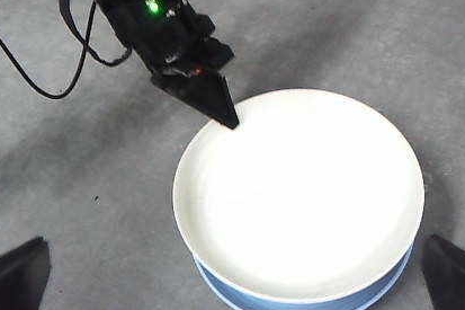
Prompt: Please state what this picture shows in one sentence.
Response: The picture shows a black robotic gripper at the rim of a round white plate, which rests above a blue, round-edged item on a grey surface.

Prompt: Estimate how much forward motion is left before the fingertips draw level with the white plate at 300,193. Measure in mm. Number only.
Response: 280

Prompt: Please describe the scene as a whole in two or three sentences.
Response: A round white plate sits on a grey surface, with a blue, round-edged item visible beneath it. A black robotic device with a glowing green light and a dark cable reaches in from the top, its pointed tip at the rim of the plate. Dark, blurred shapes, probably the fingers of the camera's own gripper, appear at the lower left and right edges.

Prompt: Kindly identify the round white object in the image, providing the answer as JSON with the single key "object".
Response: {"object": "plate"}

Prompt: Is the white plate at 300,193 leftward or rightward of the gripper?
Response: right

